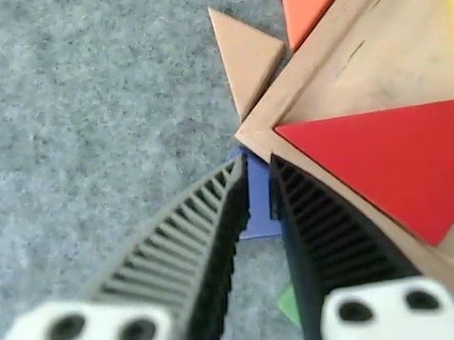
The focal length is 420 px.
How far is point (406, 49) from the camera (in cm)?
16.3
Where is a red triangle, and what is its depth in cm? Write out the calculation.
Location: (417, 161)
Endpoints: (411, 107), (432, 245)
Size in the image = √((432 − 411)² + (245 − 107)²) = 140 px
True size ≈ 4.9 cm
Depth = focal length × true size ÷ size in the image = 420 × 4.9 ÷ 140 = 14.7 cm
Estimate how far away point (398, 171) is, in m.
0.150
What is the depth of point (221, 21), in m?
0.165
